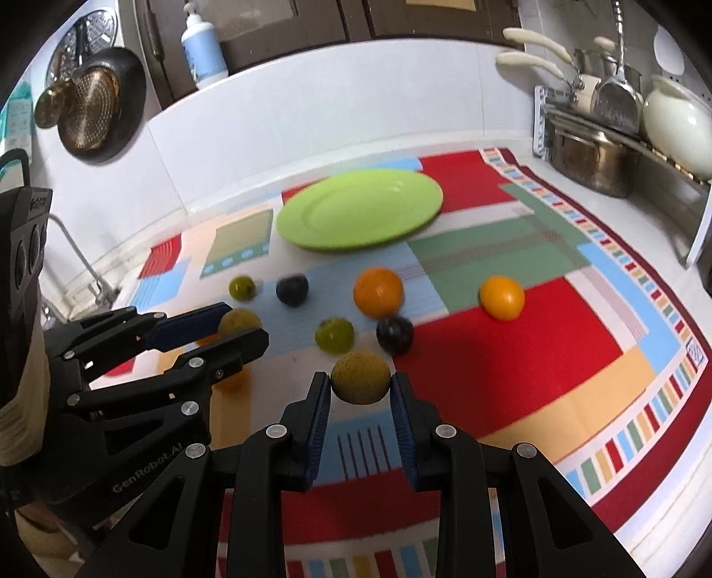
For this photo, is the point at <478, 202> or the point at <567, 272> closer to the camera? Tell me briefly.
Going with the point at <567, 272>.
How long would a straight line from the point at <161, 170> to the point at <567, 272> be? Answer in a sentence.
I'd say 603 mm.
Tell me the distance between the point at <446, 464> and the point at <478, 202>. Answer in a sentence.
That's roughly 339 mm.
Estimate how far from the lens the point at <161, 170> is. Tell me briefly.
Depth: 341 mm.
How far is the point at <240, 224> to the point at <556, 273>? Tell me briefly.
Roughly 435 mm in a straight line.
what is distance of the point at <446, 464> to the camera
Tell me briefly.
Somewhere near 65 mm.
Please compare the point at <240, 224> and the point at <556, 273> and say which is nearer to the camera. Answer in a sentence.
The closer one is the point at <556, 273>.
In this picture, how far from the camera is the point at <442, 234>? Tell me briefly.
284 mm or so.
